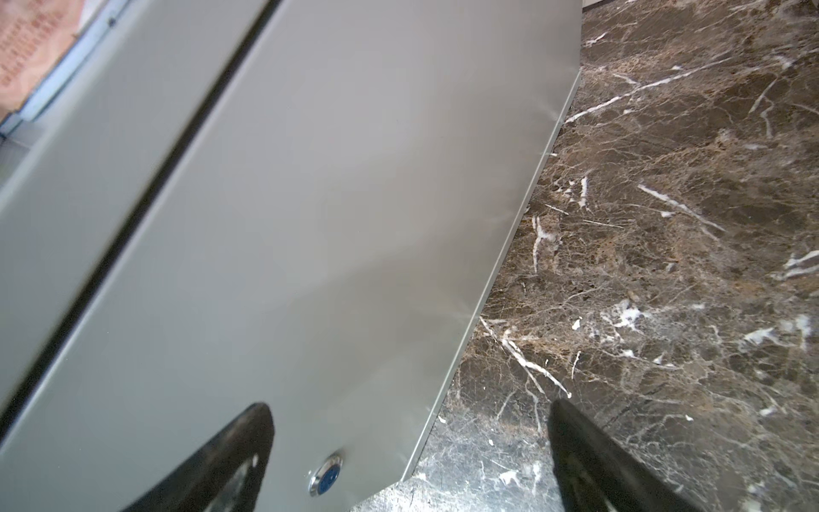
If the end effector should aim straight at the dark marble, what in-plane move is needed? A rough figure will do.
right 319mm, up 52mm
Along the approach vector, what's the offset from the TCP to the dark marble? A rough figure will do.
277mm
